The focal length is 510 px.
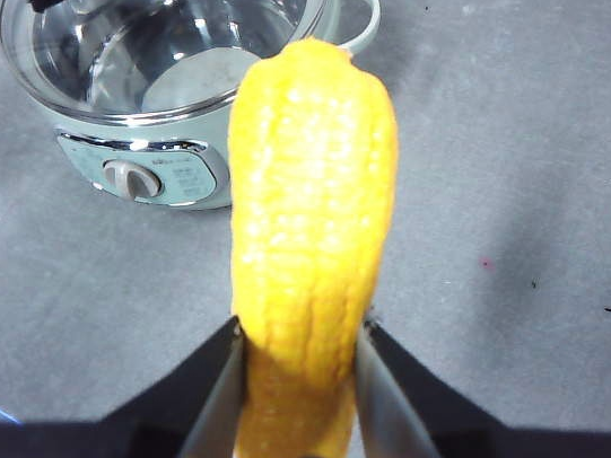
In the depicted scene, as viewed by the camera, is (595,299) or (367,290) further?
(595,299)

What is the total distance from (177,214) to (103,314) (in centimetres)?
10.1

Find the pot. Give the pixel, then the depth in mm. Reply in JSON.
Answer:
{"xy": [179, 177], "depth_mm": 359}

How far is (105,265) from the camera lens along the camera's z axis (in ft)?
1.400

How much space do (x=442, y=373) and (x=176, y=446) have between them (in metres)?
0.321

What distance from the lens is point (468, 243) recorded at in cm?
40.3

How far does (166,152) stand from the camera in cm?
33.8

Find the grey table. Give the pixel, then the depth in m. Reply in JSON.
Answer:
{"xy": [523, 187], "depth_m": 0.417}

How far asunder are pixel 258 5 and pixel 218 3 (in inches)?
1.47

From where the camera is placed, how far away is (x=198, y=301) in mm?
406

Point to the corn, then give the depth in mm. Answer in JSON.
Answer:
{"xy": [311, 245], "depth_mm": 109}

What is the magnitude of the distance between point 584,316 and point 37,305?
0.423m

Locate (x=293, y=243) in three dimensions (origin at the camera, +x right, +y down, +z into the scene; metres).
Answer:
(-0.003, 0.003, 0.109)

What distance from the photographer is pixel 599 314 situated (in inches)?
14.55

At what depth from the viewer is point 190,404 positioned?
0.281 feet

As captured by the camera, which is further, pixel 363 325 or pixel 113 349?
pixel 113 349

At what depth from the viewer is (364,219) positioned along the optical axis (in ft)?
0.360

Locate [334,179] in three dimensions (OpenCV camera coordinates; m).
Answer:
(0.006, -0.010, 0.107)

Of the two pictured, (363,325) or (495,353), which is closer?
(363,325)

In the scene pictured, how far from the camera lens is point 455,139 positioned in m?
0.443
